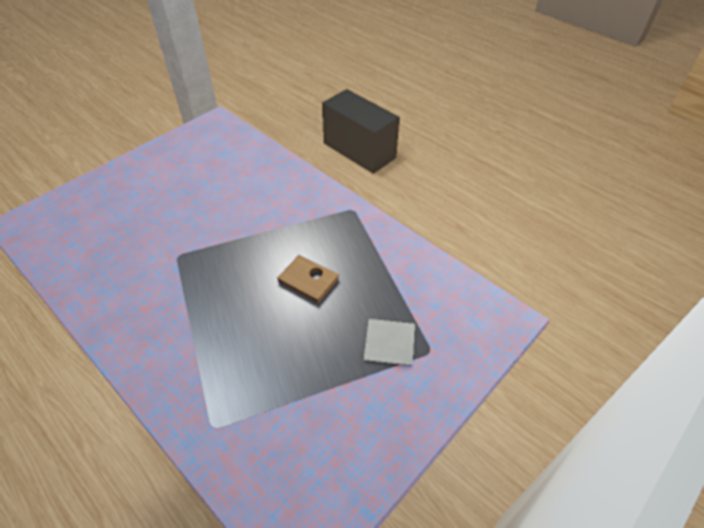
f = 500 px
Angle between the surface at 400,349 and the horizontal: 0°
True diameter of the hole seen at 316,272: 2.6 centimeters
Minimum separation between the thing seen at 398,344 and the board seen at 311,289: 9.3 centimeters
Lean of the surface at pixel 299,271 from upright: 90°
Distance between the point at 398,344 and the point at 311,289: 18.1 centimeters
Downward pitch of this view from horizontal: 50°
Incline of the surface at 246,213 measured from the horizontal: 0°
